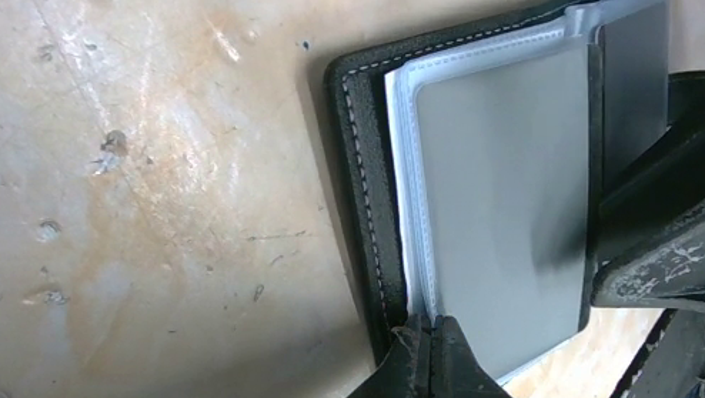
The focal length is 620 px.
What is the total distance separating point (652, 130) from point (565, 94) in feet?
0.186

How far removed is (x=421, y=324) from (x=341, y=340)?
1.8 centimetres

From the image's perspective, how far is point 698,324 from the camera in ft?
0.979

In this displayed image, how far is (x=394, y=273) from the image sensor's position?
0.446 feet

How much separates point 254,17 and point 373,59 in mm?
24

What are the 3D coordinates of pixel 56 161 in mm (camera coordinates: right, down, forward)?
(-42, -5, 96)

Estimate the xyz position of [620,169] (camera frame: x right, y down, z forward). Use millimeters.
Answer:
(85, -10, 187)

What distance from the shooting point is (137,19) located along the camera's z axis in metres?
0.101

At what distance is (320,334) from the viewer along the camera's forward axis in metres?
0.132

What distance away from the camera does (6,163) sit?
0.092 metres

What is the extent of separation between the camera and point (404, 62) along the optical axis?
128 millimetres

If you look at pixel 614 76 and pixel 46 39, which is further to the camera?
pixel 614 76

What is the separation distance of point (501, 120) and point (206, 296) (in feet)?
0.260

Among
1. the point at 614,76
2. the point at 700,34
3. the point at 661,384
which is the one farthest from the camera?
the point at 661,384

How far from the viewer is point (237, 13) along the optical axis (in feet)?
0.368

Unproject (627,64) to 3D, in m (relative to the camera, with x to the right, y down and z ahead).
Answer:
(0.083, -0.041, 0.181)

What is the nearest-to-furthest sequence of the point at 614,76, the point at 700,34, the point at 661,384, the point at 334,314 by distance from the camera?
1. the point at 334,314
2. the point at 614,76
3. the point at 700,34
4. the point at 661,384

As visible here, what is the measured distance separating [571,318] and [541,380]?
29mm

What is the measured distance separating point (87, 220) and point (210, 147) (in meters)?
0.023

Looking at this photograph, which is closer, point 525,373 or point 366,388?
point 366,388

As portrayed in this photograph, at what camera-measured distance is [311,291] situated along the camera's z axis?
13.0 centimetres

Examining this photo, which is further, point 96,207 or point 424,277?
point 424,277

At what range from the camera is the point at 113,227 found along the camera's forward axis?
102mm
